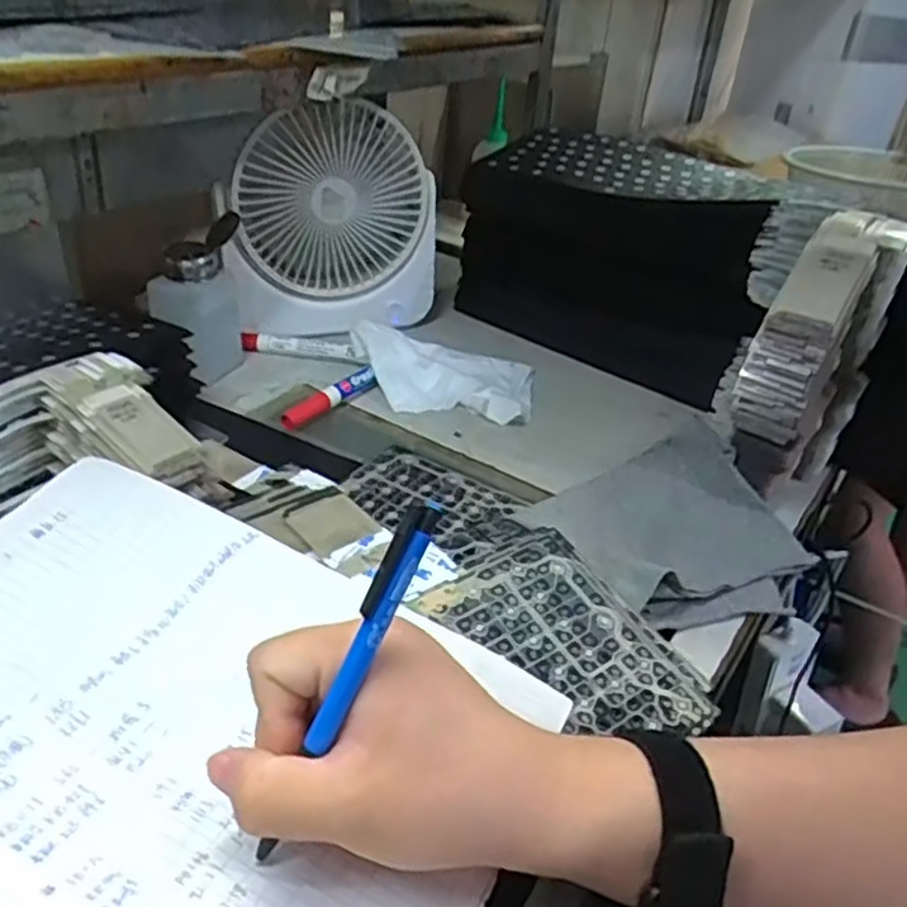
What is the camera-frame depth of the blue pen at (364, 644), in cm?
26.0
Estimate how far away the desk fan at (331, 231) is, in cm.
68.4
